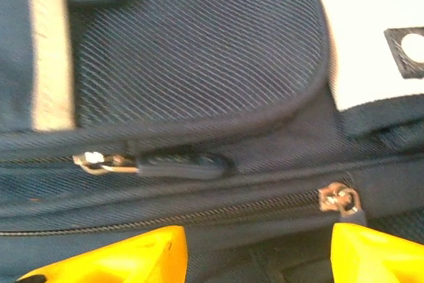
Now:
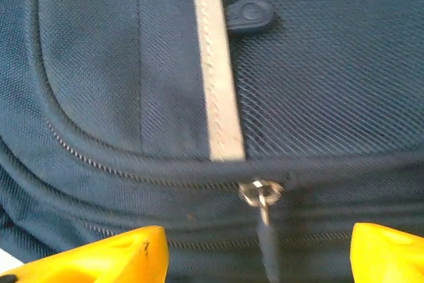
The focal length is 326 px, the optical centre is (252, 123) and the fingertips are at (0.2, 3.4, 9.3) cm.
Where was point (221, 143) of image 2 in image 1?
[49, 113]
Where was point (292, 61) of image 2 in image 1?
[145, 32]
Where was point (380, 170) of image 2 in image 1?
[224, 132]
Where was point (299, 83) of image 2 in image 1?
[149, 53]
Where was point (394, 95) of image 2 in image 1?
[248, 59]
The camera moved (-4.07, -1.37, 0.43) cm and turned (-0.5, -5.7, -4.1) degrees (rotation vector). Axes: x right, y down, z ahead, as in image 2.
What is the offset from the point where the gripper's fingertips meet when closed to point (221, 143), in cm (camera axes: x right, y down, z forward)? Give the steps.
In image 1: (49, 113)
Lens distortion: small
With the camera's turn undone = (49, 113) rotated by (0.5, 5.7, 4.1) degrees = (93, 98)
Disparity in x = 93 - 221 = -128 px
Pixels from centre = 93 - 252 = -159 px
Depth = (focal length * move right - pixels from centre * move ahead) / disparity = (326 * (-4.07) - (-159) * 0.43) / (-128) = (-1326.82 - (-68.37)) / (-128) = -1258.45 / (-128) = 9.8 cm
Right of the camera = (x - centre x) * depth / focal length = (221 - 252) * 9.8 / 326 = -0.9 cm
Down from the camera = (y - centre y) * depth / focal length = (143 - 123) * 9.8 / 326 = 0.6 cm
From the fingertips = (right, down, depth) - fingertips = (-0.9, 0.6, 9.8) - (0.2, 3.4, 9.3) = (-1.1, -2.8, 0.5) cm
Between the fingers? no
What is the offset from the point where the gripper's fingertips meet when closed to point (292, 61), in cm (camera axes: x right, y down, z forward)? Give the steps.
In image 1: (145, 32)
Lens distortion: small
With the camera's turn undone = (145, 32) rotated by (0.5, 5.7, 4.1) degrees = (186, 25)
Disparity in x = 186 - 292 = -106 px
Pixels from centre = 186 - 252 = -66 px
Depth = (focal length * move right - pixels from centre * move ahead) / disparity = (326 * (-4.07) - (-66) * 0.43) / (-106) = (-1326.82 - (-28.38)) / (-106) = -1298.44 / (-106) = 12.2 cm
Right of the camera = (x - centre x) * depth / focal length = (292 - 252) * 12.2 / 326 = 1.5 cm
Down from the camera = (y - centre y) * depth / focal length = (61 - 123) * 12.2 / 326 = -2.3 cm
From the fingertips = (right, down, depth) - fingertips = (1.5, -2.3, 12.2) - (0.2, 3.4, 9.3) = (1.3, -5.7, 2.9) cm
Between the fingers? no
